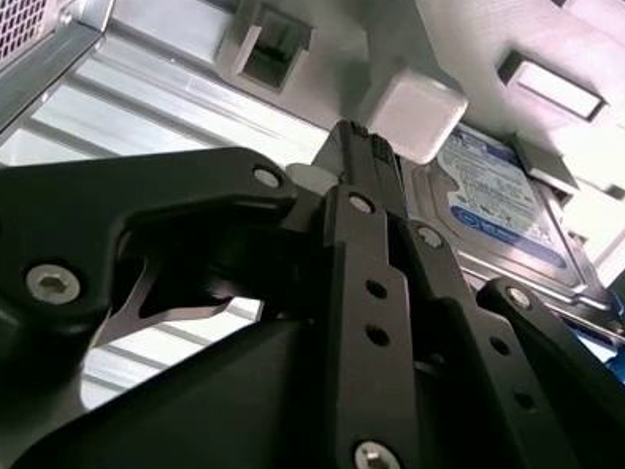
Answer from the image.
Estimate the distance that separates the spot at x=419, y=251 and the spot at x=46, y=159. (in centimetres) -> About 33.1cm, straight-line.
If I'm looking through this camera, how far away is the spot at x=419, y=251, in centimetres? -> Somewhere near 11.9cm.
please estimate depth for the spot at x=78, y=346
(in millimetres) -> Approximately 73mm.
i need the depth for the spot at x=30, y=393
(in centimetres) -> I'd say 7.3cm.
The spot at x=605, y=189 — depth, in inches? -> The camera is 15.2in from the spot at x=605, y=189.
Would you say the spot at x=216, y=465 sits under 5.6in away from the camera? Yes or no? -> Yes.
